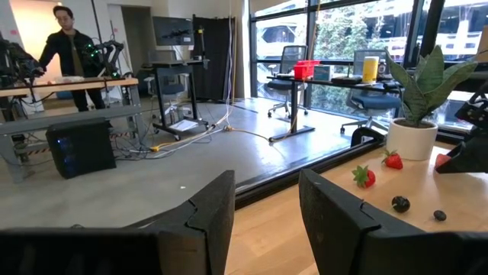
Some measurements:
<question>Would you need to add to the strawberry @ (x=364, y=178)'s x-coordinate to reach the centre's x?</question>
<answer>no</answer>
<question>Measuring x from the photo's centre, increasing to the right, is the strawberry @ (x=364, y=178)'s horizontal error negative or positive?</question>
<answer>positive</answer>
